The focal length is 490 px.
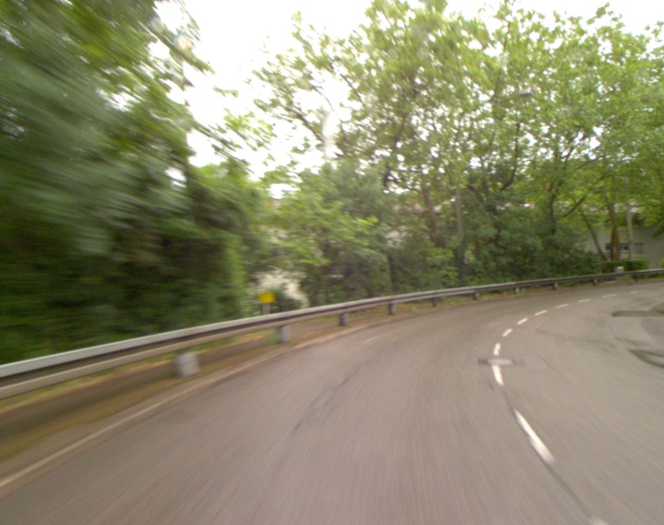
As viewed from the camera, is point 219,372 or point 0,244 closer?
point 219,372

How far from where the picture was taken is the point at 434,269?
26.1 meters

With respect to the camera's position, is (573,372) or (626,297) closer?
(573,372)

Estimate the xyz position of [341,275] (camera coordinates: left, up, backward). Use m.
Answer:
(-0.46, -0.57, -20.90)

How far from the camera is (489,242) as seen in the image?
31.8 metres

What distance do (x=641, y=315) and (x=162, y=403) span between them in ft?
50.0

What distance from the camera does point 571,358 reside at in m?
9.28

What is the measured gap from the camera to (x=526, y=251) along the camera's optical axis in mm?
31369

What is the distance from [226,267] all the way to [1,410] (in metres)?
8.79

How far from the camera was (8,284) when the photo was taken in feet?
28.1

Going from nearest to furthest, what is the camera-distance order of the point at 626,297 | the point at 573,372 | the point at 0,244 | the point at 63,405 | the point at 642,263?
the point at 63,405, the point at 573,372, the point at 0,244, the point at 626,297, the point at 642,263

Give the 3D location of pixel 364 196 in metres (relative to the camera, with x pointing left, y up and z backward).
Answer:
(-1.42, 2.76, -20.98)

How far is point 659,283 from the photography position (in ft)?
95.7

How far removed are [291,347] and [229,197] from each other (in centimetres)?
387

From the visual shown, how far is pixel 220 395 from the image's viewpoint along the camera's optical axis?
24.4 feet

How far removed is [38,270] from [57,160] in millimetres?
4940

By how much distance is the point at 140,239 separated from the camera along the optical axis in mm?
10085

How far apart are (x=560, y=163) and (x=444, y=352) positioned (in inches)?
985

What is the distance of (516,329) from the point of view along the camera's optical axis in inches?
545

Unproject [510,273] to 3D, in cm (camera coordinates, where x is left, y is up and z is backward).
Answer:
(-1176, -74, -3164)

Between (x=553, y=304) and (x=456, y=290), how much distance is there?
14.6ft

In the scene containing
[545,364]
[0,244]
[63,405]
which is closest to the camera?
[63,405]

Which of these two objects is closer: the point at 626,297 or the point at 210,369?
the point at 210,369
